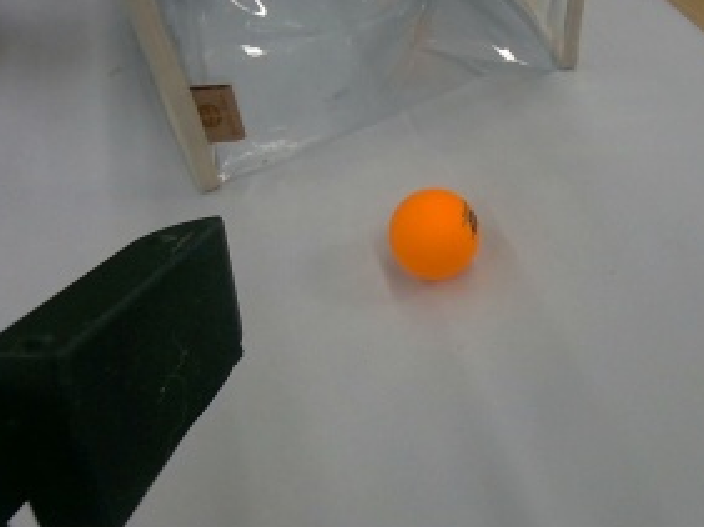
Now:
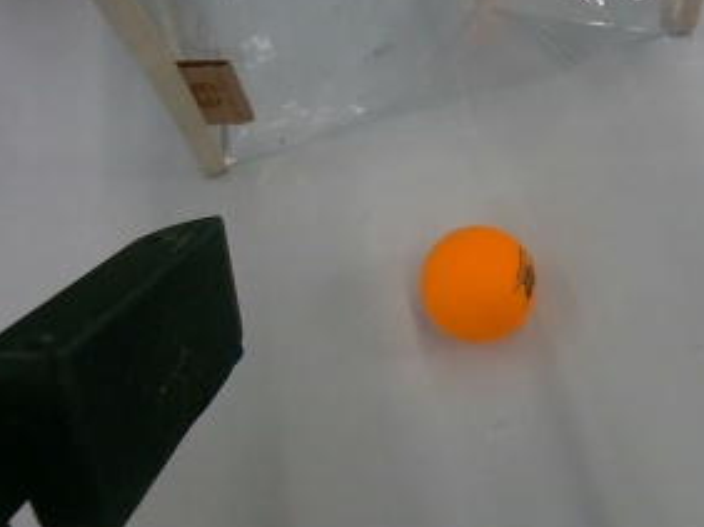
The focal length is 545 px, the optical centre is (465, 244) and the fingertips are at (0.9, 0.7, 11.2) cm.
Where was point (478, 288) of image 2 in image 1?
[434, 226]
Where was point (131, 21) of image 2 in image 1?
[161, 50]
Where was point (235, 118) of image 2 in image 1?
[231, 136]
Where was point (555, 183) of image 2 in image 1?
[486, 171]
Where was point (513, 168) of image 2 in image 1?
[451, 164]
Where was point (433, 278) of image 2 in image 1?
[399, 226]
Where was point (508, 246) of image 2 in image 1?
[453, 195]
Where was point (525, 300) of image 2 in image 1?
[472, 235]
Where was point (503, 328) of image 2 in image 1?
[457, 257]
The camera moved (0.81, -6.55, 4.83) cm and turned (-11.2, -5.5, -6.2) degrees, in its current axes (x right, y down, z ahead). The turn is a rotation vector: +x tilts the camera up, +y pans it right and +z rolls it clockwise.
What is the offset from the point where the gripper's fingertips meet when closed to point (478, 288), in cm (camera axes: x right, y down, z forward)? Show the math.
In image 1: (434, 226)
Lens distortion: small
With the camera's turn undone = (434, 226) rotated by (11.2, 5.5, 6.2) degrees = (494, 117)
Disparity in y = 117 - 288 = -171 px
Pixels from centre = 117 - 244 = -127 px
Depth = (focal length * move down - pixels from centre * move ahead) / disparity = (545 * (-6.55) - (-127) * 4.83) / (-171) = (-3569.75 - (-613.41)) / (-171) = -2956.34 / (-171) = 17.3 cm
Right of the camera = (x - centre x) * depth / focal length = (478 - 465) * 17.3 / 545 = 0.4 cm
Down from the camera = (y - centre y) * depth / focal length = (288 - 244) * 17.3 / 545 = 1.4 cm
Offset = (right, down, depth) - fingertips = (0.4, 1.4, 17.3) - (0.9, 0.7, 11.2) = (-0.5, 0.7, 6.1) cm
Would the fingertips close on that exact spot? no
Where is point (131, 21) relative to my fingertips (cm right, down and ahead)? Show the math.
In image 1: (161, 50)
Lens distortion: small
With the camera's turn undone = (161, 50) rotated by (11.2, 5.5, 6.2) degrees = (230, -99)
Disparity in y = -99 - 21 = -120 px
Pixels from centre = -99 - 244 = -343 px
Depth = (focal length * move down - pixels from centre * move ahead) / disparity = (545 * (-6.55) - (-343) * 4.83) / (-120) = (-3569.75 - (-1656.69)) / (-120) = -1913.06 / (-120) = 15.9 cm
Right of the camera: about -9.9 cm
Down from the camera: about -6.6 cm
Offset = (right, down, depth) - fingertips = (-9.9, -6.6, 15.9) - (0.9, 0.7, 11.2) = (-10.8, -7.3, 4.7) cm
Would the fingertips close on that exact spot? no
